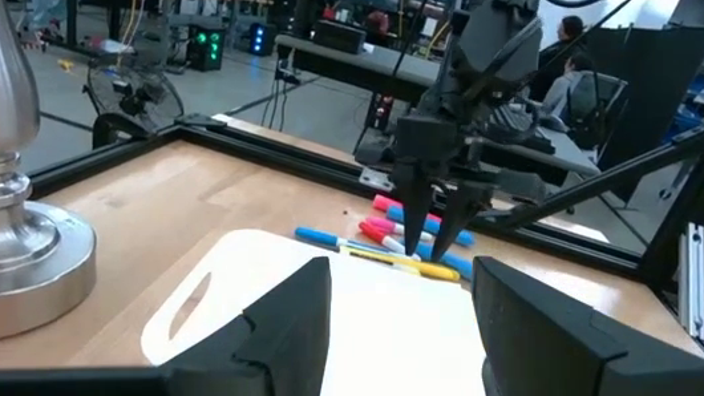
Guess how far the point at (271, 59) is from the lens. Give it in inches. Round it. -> 209
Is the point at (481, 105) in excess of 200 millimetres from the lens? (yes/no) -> yes
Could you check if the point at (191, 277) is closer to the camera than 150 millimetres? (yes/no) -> no
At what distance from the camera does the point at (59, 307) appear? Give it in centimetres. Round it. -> 30
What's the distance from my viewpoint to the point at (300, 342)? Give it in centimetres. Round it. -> 7
